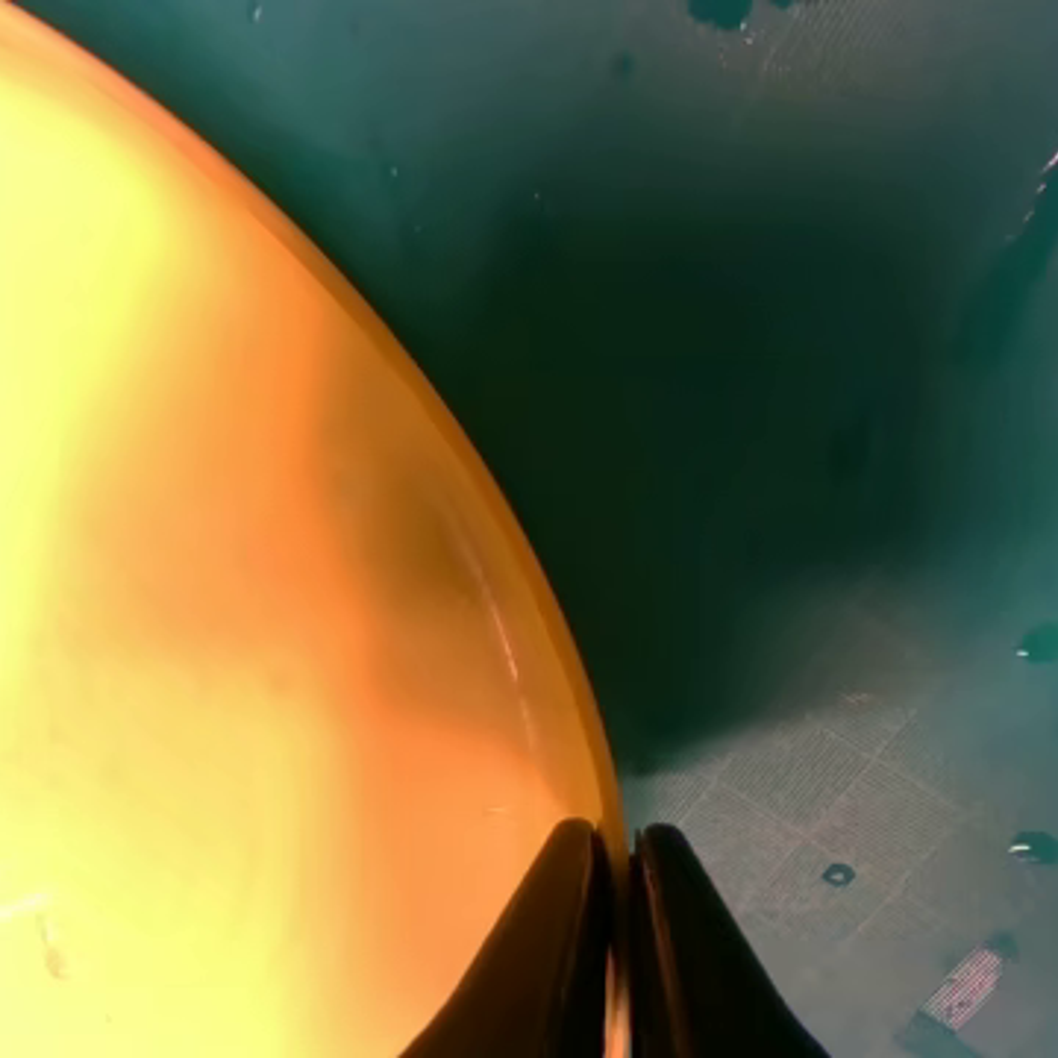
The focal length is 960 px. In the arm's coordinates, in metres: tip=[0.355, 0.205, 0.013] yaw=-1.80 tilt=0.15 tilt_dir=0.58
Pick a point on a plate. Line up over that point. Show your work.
Plate: pixel (69, 530)
Where the gripper would land: (626, 793)
Offset right in the image ≈ -0.060 m
Offset up in the image ≈ 0.030 m
Image right, in the arm's axes = (cos(yaw), sin(yaw)) = (cos(-1.80), sin(-1.80)) = (-0.227, -0.974)
Image up, in the arm's axes = (-sin(yaw), cos(yaw)) = (0.974, -0.227)
Move = offset right * image right + offset up * image up = -0.060 * (-0.227, -0.974) + 0.030 * (0.974, -0.227) = (0.043, 0.052) m
Target = tip + move = (0.355, 0.205) + (0.043, 0.052) = (0.398, 0.257) m
Length of the move = sqrt(0.043^2 + 0.052^2) = 0.067 m
Lined up before the move (within 0.02 m)? 0.067 >= 0.02, so no
